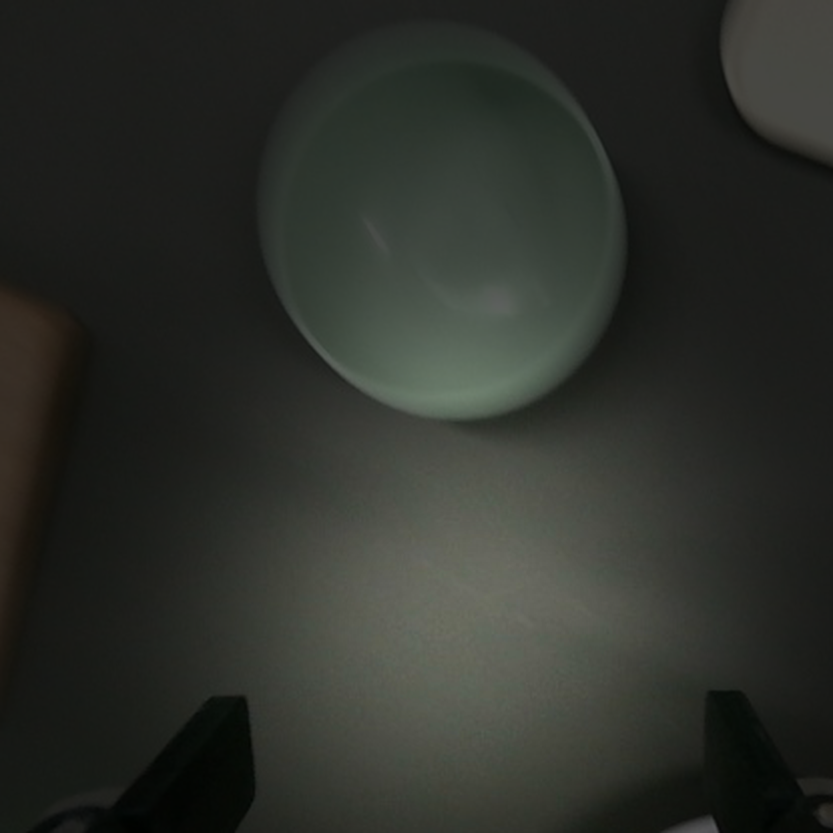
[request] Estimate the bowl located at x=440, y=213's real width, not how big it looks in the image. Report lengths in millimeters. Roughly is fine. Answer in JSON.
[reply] {"result_mm": 135}
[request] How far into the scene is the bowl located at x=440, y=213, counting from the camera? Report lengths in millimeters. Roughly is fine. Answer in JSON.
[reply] {"result_mm": 337}
